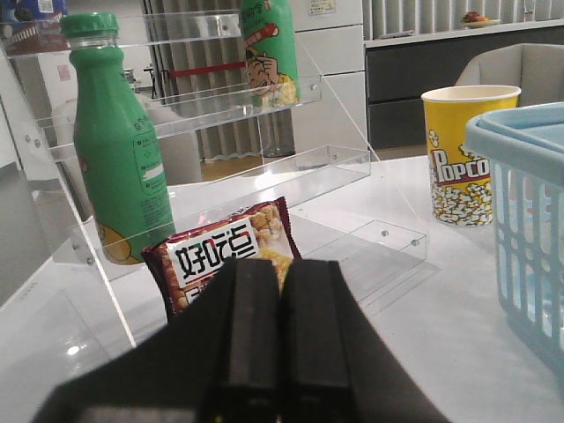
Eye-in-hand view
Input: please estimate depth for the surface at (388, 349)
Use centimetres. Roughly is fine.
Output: 8 centimetres
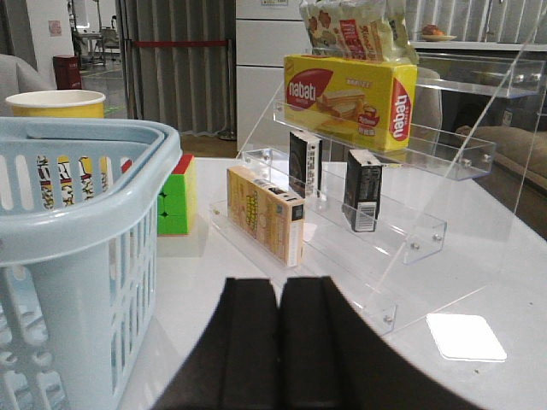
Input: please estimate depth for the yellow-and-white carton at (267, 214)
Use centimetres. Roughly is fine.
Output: 51 centimetres
